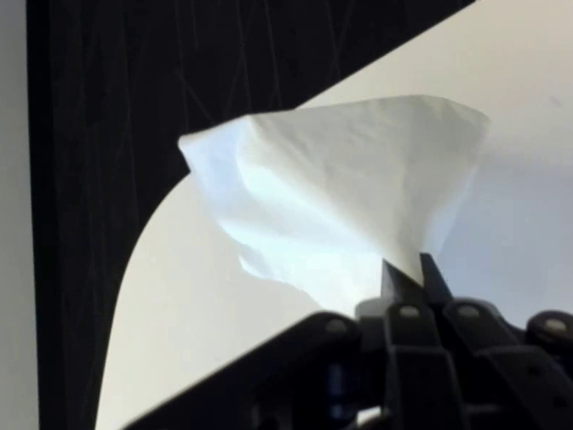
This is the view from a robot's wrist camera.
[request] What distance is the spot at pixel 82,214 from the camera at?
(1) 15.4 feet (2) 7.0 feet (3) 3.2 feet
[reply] (2) 7.0 feet
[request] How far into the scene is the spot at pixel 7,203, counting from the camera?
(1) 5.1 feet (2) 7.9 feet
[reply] (2) 7.9 feet
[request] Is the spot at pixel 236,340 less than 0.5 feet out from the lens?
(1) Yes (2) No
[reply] (2) No
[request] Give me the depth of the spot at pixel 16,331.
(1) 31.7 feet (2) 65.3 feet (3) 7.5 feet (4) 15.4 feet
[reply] (3) 7.5 feet
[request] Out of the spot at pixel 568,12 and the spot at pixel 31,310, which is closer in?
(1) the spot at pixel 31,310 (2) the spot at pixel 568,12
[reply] (2) the spot at pixel 568,12
